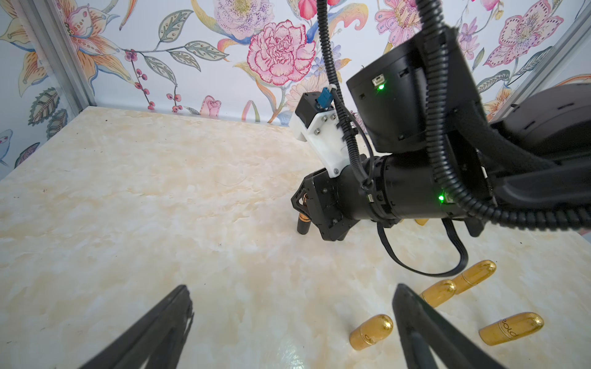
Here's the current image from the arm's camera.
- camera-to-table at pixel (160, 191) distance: 33 cm
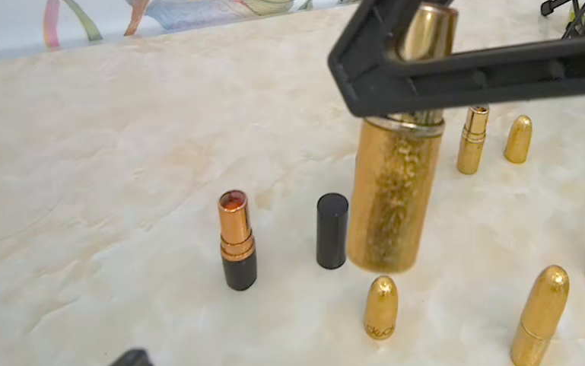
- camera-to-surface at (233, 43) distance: 56 cm
